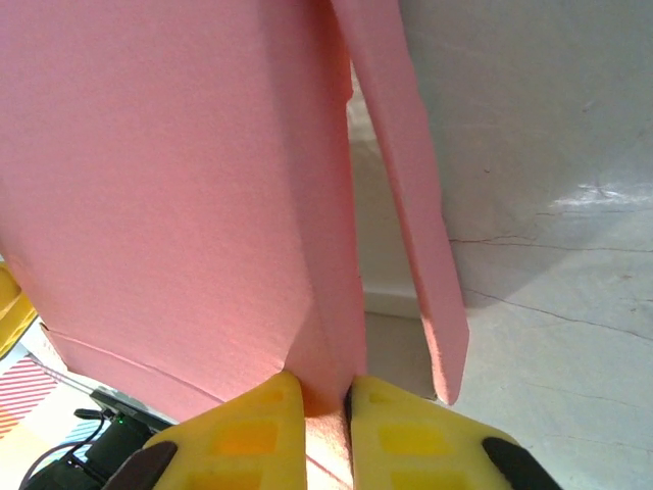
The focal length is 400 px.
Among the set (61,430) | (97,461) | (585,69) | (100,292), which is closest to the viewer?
(585,69)

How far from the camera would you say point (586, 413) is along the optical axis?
0.422 ft

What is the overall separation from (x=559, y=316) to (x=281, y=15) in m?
0.103

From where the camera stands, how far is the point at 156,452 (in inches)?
2.41

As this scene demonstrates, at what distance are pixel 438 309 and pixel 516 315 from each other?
2.3 cm

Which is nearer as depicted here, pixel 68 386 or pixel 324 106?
pixel 324 106

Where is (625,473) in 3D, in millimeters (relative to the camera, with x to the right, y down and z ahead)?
(105, 78, 137)

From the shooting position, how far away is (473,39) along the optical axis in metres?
0.079

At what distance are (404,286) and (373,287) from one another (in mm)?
12

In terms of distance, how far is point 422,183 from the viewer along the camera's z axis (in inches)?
3.93

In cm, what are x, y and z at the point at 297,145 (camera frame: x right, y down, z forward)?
(-0.5, -2.1, 8.2)

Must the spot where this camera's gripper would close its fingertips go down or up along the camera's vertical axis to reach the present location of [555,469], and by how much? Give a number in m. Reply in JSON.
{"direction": "down", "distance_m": 0.052}

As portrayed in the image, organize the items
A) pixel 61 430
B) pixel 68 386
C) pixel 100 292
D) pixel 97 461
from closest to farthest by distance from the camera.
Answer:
pixel 100 292 → pixel 97 461 → pixel 68 386 → pixel 61 430

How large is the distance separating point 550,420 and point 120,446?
1.678 ft

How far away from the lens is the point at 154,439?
0.215 feet

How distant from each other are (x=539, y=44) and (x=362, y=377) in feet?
0.246

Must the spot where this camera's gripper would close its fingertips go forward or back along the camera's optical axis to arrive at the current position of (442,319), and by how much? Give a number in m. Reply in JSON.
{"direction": "forward", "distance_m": 0.028}

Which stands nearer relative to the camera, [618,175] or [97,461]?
[618,175]

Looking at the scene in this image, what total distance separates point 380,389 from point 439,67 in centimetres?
6.9

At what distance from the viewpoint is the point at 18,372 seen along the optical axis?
0.686 metres

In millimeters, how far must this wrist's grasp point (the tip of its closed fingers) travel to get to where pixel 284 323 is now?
23

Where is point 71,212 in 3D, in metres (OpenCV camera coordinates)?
(-0.093, -0.013, 0.149)

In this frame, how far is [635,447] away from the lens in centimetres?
12.8

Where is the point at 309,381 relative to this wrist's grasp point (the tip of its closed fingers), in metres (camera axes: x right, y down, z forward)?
(-0.005, 0.000, 0.012)

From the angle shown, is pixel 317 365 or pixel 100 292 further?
pixel 100 292

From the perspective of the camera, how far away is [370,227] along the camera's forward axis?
12.3 cm

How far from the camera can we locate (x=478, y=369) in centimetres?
14.1
